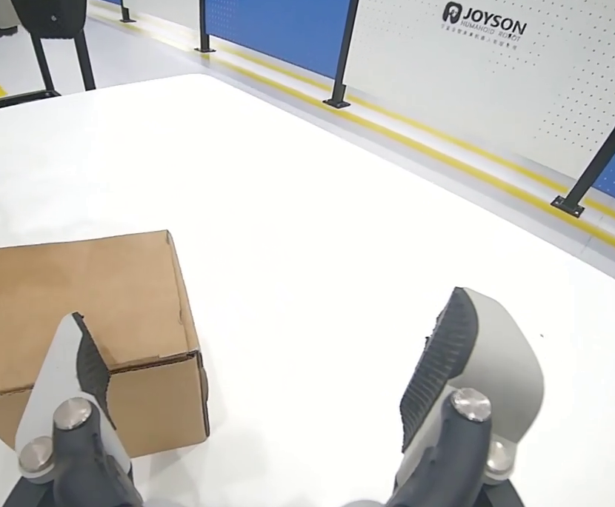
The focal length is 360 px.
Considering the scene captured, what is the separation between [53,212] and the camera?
307 millimetres

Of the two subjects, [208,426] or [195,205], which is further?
[195,205]

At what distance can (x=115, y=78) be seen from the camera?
2.301 m

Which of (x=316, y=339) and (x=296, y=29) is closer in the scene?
(x=316, y=339)

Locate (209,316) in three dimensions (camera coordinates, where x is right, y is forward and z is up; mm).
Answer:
(-70, 244, -47)

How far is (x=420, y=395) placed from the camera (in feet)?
0.292

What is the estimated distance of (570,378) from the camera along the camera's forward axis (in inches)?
9.67

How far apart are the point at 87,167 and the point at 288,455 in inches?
13.90

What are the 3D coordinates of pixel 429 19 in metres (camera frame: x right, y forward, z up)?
(0.607, 1.919, 1.167)

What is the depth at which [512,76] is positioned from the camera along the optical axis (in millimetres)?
1792

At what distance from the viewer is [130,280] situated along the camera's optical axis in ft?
0.514

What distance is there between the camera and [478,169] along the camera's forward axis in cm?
199.3

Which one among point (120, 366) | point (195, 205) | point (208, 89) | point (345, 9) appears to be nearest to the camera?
point (120, 366)

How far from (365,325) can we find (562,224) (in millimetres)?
1804

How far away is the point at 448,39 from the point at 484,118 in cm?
43.4

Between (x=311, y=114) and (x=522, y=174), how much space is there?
4.057ft

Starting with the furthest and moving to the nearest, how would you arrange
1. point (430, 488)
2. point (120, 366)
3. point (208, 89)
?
1. point (208, 89)
2. point (120, 366)
3. point (430, 488)

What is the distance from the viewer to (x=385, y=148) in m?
2.057

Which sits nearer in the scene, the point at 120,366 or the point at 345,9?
the point at 120,366

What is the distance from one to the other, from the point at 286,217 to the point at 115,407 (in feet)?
0.773

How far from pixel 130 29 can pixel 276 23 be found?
1843mm

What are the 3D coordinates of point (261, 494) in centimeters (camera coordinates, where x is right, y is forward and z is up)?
(-2.3, 16.6, -11.8)

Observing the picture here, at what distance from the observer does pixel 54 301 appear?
0.471 feet
